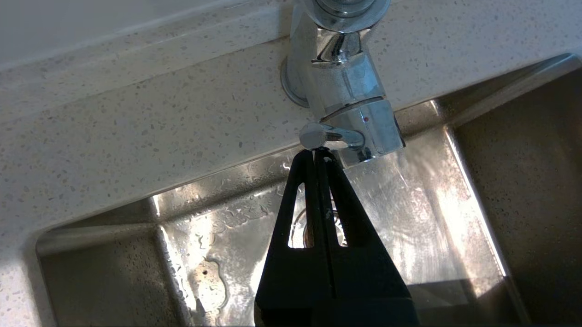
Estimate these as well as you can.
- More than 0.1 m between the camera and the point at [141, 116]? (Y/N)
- Y
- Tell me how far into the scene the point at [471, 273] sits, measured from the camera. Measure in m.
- approximately 0.439 m
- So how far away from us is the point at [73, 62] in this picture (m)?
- approximately 0.217 m
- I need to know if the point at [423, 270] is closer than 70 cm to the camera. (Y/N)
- Y
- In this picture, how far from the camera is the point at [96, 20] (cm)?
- approximately 21.6 cm
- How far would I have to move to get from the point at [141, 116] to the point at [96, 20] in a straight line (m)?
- approximately 0.073 m
